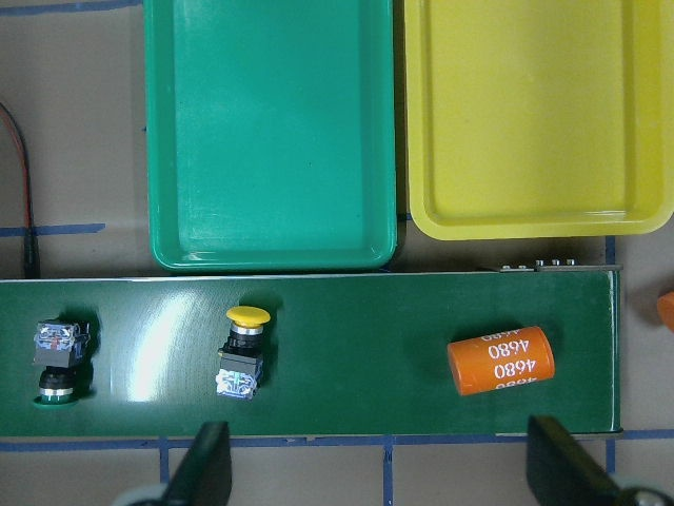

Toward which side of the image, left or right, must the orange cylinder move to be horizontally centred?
left
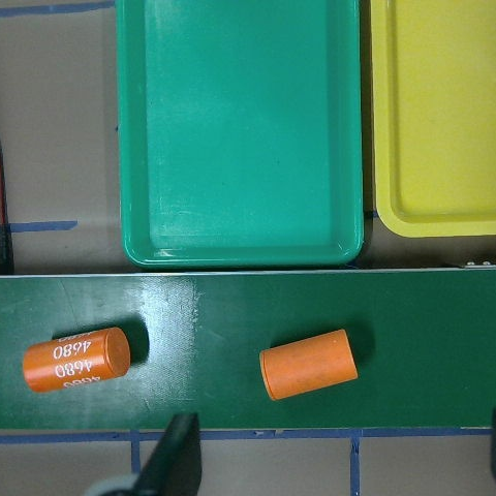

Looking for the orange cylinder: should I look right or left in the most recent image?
left
